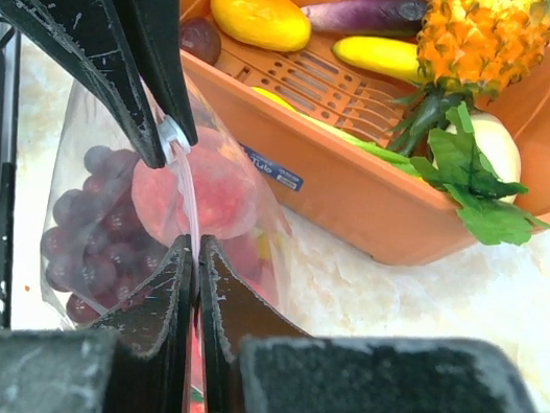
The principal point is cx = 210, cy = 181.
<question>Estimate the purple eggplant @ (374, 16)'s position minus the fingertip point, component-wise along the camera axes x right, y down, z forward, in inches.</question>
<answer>(7.0, -7.7, 12.8)</answer>
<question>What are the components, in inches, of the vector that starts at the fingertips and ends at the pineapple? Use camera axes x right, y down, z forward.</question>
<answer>(8.7, -5.4, 7.8)</answer>
